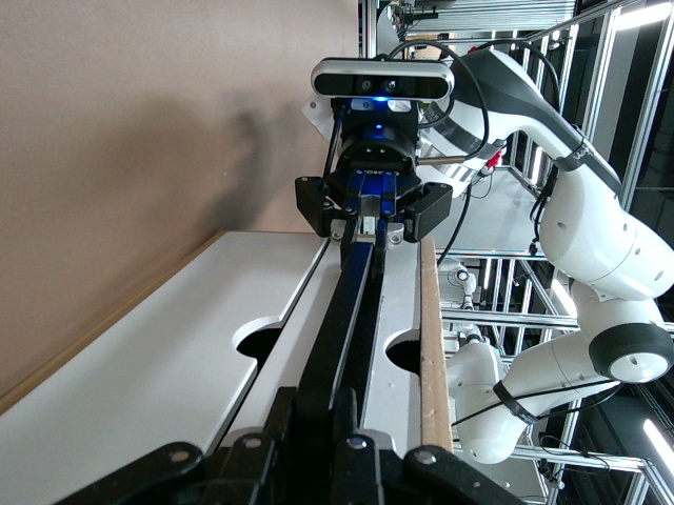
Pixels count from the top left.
If I'm looking through this camera, how far away is point (434, 123) in inches? The camera depth at point (434, 123) is 17 inches.
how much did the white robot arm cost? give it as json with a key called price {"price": "can't tell from the photo"}
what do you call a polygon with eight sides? an octagon
depth from camera for point (220, 250)
Answer in inches. The range from the camera to point (220, 250) is 14 inches.
How far does the camera sit from the point seen at (352, 304) in inches? From the viewpoint of this photo, the point seen at (352, 304) is 8 inches away.
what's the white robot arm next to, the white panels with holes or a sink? the white panels with holes
Depth estimate for point (413, 365), please. Answer in inches. The distance between the lens and point (413, 365) is 9 inches.
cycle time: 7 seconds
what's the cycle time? 7 seconds
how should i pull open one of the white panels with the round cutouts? hook a finger into the cutout and pull gently and evenly, keeping clear of the robot arm.
